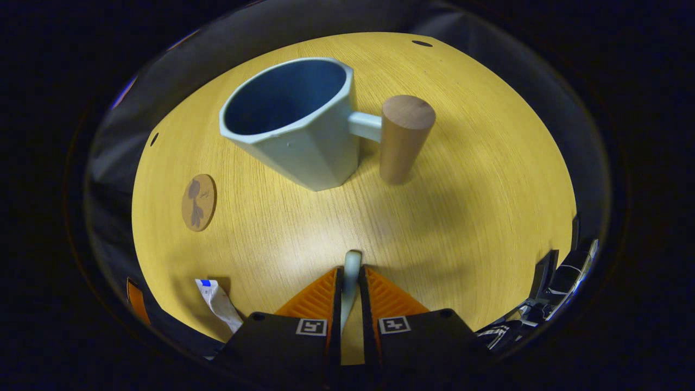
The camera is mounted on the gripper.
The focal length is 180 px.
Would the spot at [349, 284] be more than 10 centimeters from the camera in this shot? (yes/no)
yes
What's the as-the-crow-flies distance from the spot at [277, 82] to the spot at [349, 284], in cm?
About 18.6 centimeters.
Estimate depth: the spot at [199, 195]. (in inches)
About 6.9 inches from the camera.
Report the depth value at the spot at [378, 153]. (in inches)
Close to 6.5 inches.
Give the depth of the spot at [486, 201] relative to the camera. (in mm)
Roughly 147 millimeters.
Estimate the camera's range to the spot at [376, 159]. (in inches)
That's 6.5 inches.
